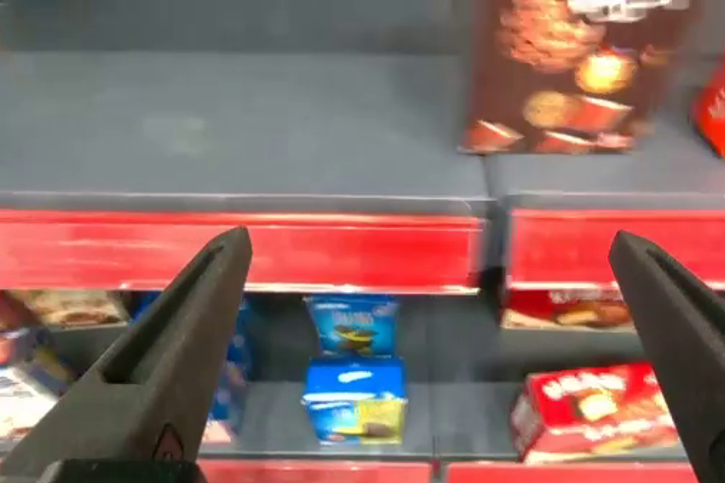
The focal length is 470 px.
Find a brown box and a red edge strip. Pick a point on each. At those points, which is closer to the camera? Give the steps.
Brown box: pixel (572, 56), depth ~ 20.2 cm
Red edge strip: pixel (25, 248), depth ~ 23.2 cm
Depths: 20.2 < 23.2
Answer: brown box
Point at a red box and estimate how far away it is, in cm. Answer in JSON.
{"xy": [589, 410], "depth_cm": 48.0}
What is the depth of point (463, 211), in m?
0.228
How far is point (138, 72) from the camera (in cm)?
29.8
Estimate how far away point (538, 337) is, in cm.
66.1
